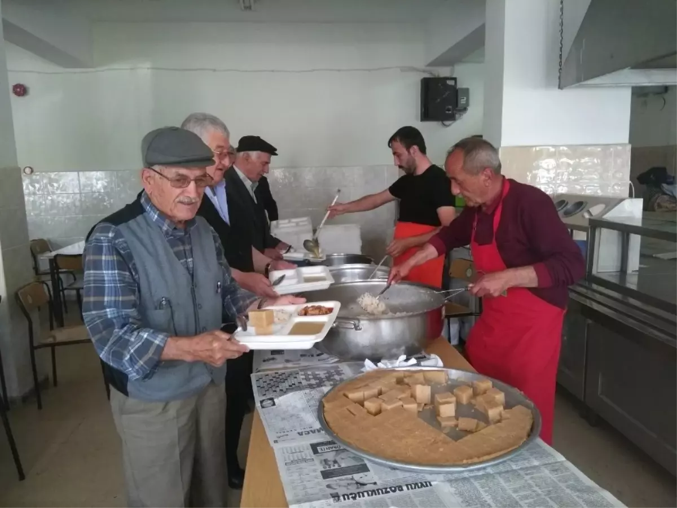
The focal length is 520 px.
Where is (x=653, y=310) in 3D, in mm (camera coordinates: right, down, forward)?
(1468, 262, 2422)

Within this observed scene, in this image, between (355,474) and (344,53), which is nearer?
(355,474)

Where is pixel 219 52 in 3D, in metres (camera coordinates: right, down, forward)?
(-1.23, -2.08, 5.38)

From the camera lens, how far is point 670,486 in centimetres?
237

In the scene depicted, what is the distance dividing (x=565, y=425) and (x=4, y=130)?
3919 mm

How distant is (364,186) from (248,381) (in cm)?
357

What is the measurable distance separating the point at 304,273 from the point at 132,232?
94 centimetres

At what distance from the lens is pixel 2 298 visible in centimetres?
322

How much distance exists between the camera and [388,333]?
1.53m

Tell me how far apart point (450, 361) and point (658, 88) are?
5.45 m

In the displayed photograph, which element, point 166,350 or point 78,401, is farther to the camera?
point 78,401

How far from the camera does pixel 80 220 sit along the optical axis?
5.59 m

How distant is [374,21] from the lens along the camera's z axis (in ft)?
17.8

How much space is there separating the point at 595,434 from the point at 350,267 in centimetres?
164

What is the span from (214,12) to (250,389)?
13.1 feet

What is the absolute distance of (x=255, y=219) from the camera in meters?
2.91

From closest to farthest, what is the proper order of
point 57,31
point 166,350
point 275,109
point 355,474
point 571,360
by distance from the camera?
point 355,474 → point 166,350 → point 571,360 → point 57,31 → point 275,109

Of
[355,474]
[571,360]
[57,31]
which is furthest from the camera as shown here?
[57,31]

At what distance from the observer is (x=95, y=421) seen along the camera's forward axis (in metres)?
3.16

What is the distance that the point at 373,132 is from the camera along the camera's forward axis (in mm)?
5641

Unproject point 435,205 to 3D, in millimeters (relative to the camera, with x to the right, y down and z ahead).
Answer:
(572, -287, 3055)

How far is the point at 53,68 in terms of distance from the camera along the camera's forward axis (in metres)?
5.29

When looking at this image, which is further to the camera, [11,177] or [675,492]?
[11,177]
